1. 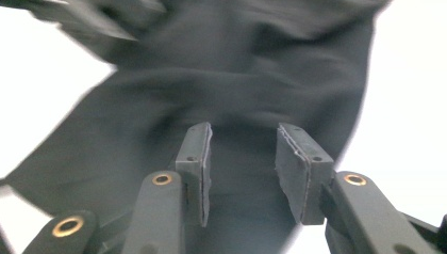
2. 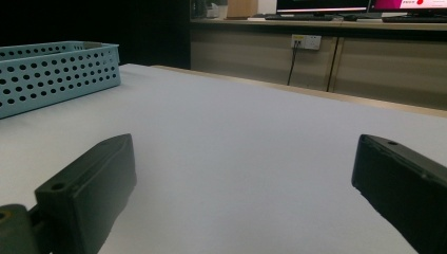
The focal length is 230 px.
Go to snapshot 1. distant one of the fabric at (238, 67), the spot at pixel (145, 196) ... the fabric at (238, 67)
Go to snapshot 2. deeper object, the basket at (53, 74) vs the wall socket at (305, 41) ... the wall socket
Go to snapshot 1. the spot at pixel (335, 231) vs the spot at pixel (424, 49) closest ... the spot at pixel (335, 231)
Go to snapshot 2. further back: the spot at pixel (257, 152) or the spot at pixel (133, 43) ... the spot at pixel (133, 43)
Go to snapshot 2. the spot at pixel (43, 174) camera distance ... 234 millimetres
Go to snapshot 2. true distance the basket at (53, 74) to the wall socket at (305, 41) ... 1327 millimetres
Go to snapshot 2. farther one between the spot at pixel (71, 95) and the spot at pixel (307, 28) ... the spot at pixel (307, 28)
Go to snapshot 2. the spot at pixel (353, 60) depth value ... 1310 millimetres
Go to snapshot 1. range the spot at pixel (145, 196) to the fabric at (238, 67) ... 144 millimetres
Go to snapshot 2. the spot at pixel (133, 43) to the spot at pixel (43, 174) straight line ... 962 millimetres
